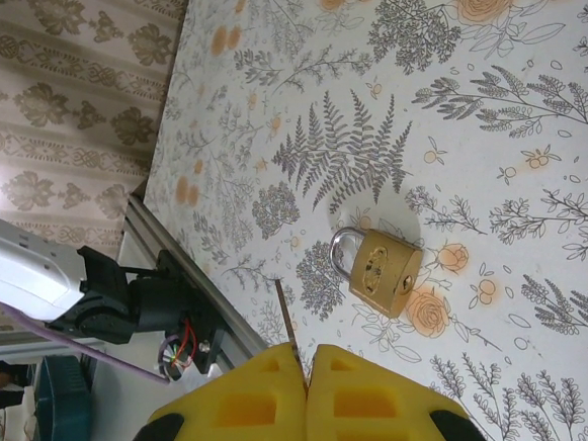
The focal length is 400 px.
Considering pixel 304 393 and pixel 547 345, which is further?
pixel 547 345

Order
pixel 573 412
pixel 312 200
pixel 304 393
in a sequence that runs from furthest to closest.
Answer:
pixel 312 200, pixel 573 412, pixel 304 393

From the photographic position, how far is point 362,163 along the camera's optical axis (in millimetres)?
296

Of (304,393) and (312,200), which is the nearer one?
(304,393)

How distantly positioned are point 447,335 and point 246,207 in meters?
0.247

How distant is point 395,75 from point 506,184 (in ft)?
0.380

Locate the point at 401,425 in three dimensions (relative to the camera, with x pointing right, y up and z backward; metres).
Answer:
(0.017, -0.032, -0.061)

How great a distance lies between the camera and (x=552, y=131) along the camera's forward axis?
7.76 inches

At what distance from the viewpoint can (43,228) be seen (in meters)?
0.676

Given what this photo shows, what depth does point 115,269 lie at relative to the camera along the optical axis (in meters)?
0.436

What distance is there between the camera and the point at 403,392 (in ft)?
0.226

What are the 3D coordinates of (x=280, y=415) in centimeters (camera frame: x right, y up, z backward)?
(-0.2, -3.2, -6.6)

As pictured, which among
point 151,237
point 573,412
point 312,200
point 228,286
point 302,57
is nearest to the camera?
point 573,412

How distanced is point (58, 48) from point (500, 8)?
625 millimetres

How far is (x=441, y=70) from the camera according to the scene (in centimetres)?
25.0

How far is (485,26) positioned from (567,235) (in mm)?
130

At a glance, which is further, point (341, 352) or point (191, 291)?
point (191, 291)

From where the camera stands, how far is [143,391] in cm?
59.3

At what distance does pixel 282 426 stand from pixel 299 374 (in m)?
0.016

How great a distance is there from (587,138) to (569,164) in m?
0.014

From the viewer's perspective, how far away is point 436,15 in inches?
10.08

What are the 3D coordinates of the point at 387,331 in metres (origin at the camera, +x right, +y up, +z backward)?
(0.063, -0.075, -0.266)

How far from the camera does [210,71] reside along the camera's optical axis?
517 millimetres
